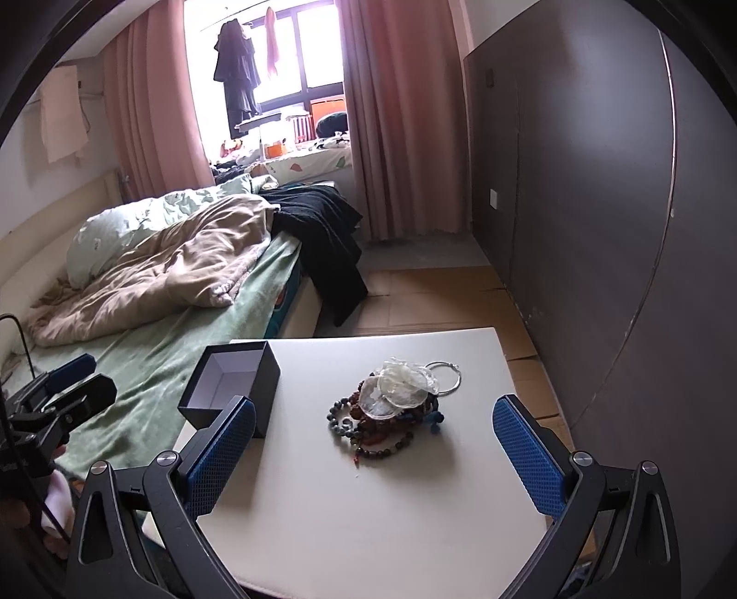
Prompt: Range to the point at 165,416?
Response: 329 millimeters

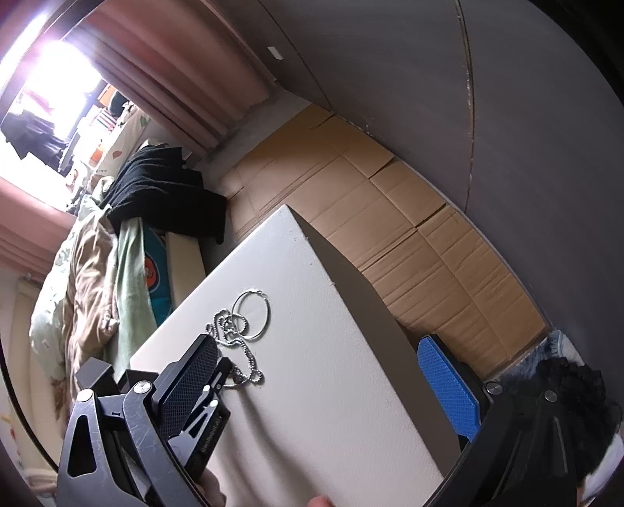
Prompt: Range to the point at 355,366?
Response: 172 millimeters

